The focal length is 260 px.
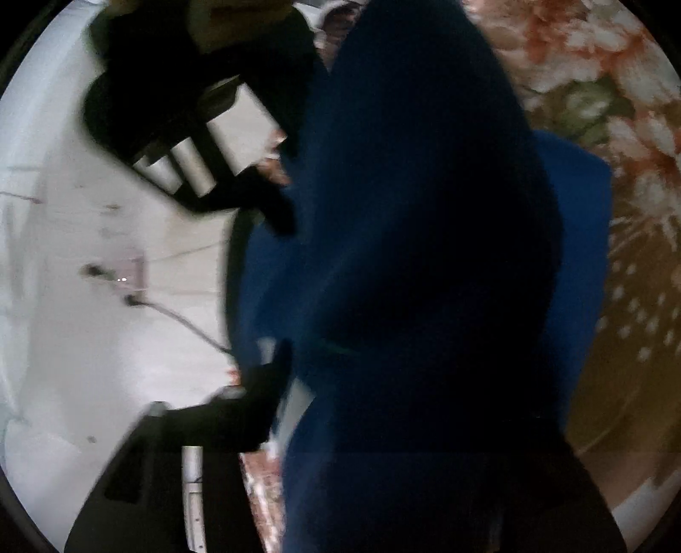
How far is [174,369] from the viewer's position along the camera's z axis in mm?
715

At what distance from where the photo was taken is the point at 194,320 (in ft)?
2.369

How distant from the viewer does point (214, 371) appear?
774mm

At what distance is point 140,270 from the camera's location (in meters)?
0.608

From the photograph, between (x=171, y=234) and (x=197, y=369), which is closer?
(x=171, y=234)

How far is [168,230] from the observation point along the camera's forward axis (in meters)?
0.643

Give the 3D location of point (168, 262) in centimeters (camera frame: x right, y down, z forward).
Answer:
(-53.3, -5.2, 65.9)

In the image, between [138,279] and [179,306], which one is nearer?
[138,279]

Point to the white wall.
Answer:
(64,340)

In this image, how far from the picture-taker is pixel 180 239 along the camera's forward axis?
66.3 centimetres

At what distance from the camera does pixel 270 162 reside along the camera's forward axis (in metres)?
0.662

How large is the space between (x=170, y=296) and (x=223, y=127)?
0.546 meters

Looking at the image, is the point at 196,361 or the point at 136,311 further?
the point at 196,361

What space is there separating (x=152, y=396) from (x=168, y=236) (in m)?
0.587

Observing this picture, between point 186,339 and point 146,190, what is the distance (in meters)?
0.488

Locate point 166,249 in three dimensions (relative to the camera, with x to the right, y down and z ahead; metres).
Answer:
(-0.539, -0.092, 0.649)

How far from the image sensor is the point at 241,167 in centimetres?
68.9

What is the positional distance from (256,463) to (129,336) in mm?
576
